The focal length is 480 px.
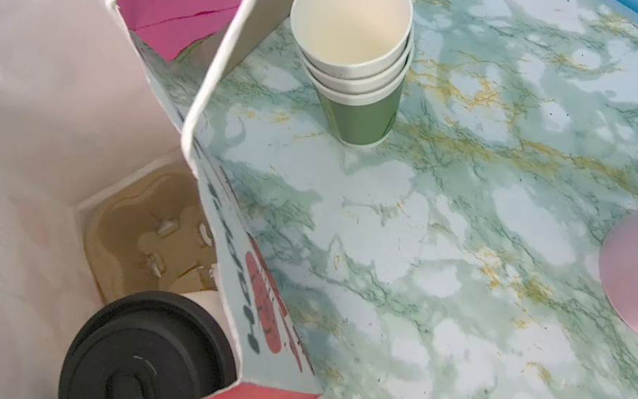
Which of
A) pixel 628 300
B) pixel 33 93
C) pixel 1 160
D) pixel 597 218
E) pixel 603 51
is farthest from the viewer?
pixel 603 51

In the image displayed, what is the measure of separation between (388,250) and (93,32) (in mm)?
268

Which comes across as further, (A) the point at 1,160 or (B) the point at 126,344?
(A) the point at 1,160

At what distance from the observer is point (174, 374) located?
0.24 meters

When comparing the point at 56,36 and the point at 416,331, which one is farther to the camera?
the point at 416,331

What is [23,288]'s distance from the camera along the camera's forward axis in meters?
0.29

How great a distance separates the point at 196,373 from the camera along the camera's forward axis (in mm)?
241

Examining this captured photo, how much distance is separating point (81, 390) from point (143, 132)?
0.18 metres

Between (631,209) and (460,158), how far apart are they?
0.16m

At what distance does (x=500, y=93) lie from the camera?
0.46 m

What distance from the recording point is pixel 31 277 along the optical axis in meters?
0.30

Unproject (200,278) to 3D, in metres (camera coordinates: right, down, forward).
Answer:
(-0.086, 0.054, 0.378)

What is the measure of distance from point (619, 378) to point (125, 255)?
40.2 cm

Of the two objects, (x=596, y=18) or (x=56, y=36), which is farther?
(x=596, y=18)

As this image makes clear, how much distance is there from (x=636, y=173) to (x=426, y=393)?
0.27 m

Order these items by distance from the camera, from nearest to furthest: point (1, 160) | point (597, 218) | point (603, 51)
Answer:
point (1, 160), point (597, 218), point (603, 51)

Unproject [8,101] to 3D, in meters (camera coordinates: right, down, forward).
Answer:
(-0.169, -0.052, 0.278)

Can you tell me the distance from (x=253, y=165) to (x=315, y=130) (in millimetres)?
66

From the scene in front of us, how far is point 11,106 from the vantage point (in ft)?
0.93

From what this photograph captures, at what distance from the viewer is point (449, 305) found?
1.295 feet

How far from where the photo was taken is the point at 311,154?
454 mm

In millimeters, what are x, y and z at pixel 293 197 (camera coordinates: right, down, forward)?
(-19, -4, 441)

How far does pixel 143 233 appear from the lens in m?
0.43
